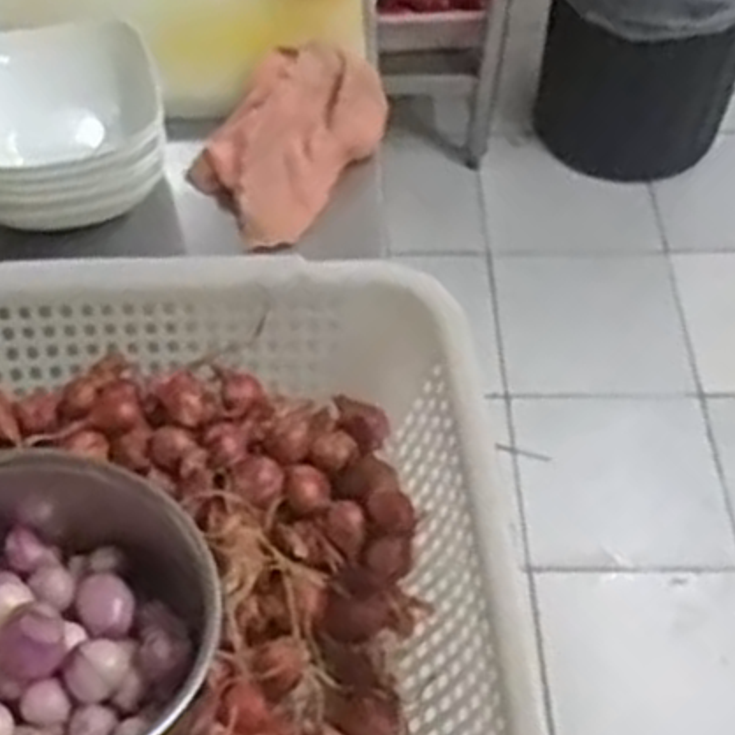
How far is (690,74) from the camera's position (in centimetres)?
192.0

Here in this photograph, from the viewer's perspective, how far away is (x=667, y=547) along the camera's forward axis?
1.708 metres

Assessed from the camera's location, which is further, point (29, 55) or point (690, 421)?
point (690, 421)

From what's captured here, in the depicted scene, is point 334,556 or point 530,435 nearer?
point 334,556

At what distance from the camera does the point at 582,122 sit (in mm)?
2069

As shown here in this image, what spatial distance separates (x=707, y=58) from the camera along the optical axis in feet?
6.160

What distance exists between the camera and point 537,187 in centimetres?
212.8

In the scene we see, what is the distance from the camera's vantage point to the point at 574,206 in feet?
6.923

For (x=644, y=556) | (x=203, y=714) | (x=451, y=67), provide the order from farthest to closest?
(x=451, y=67) → (x=644, y=556) → (x=203, y=714)

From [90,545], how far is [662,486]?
126.6 centimetres

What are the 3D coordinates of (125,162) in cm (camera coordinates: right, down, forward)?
(-16.6, -14.1, 81.6)

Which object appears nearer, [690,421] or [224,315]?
[224,315]

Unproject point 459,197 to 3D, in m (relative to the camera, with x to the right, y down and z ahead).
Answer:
(0.162, -0.301, 2.147)

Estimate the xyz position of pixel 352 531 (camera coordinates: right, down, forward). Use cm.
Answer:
(-0.8, 8.9, 65.1)

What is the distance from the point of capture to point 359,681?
61.7cm

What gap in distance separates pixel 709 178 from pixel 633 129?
0.624ft

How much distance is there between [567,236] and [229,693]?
160.4cm

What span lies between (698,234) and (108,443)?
1617 millimetres

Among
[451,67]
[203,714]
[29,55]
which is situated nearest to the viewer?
[203,714]

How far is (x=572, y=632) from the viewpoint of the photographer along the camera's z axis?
161.3 cm

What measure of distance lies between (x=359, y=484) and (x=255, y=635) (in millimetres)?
106

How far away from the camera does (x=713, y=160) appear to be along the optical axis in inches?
84.27

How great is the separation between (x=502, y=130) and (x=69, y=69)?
1.390 meters
